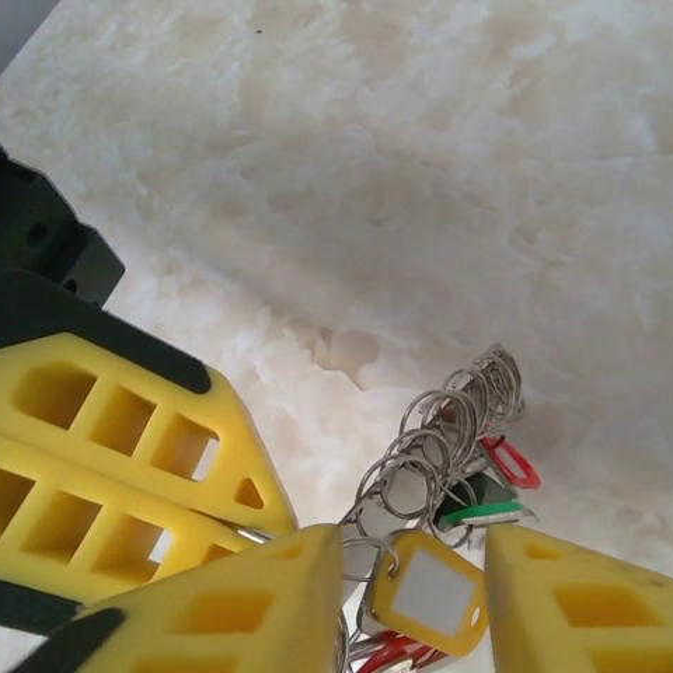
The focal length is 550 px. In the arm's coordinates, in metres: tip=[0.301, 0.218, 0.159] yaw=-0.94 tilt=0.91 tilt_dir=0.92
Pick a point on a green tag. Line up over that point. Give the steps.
Green tag: at (481, 512)
Going straight down, the gripper lands at: (470, 558)
Offset right in the image ≈ -0.001 m
Offset up in the image ≈ 0.013 m
Image right, in the arm's axes = (cos(yaw), sin(yaw)) = (cos(-0.94), sin(-0.94)) = (0.590, -0.808)
Image up, in the arm's axes = (-sin(yaw), cos(yaw)) = (0.808, 0.590)
Move = offset right · image right + offset up · image up = -0.001 · (0.590, -0.808) + 0.013 · (0.808, 0.590) = (0.010, 0.008) m
Goal = tip + move = (0.301, 0.218) + (0.010, 0.008) = (0.311, 0.226) m
Length of the move = √(0.010² + 0.008²) = 0.013 m
Lined up before the move (within 0.02 m)? 0.013 < 0.02, so yes
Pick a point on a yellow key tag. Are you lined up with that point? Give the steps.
Yellow key tag: at (432, 599)
Going straight down, the gripper lands at: (470, 558)
Offset right in the image ≈ -0.009 m
Offset up in the image ≈ -0.009 m
Image right, in the arm's axes = (cos(yaw), sin(yaw)) = (cos(-0.94), sin(-0.94)) = (0.590, -0.808)
Image up, in the arm's axes = (-sin(yaw), cos(yaw)) = (0.808, 0.590)
Move = offset right · image right + offset up · image up = -0.009 · (0.590, -0.808) + (-0.009) · (0.808, 0.590) = (-0.013, 0.002) m
Goal = tip + move = (0.301, 0.218) + (-0.013, 0.002) = (0.288, 0.220) m
Length of the move = √((-0.013)² + 0.002²) = 0.013 m
Lined up (within 0.02 m)? 0.013 < 0.02, so yes
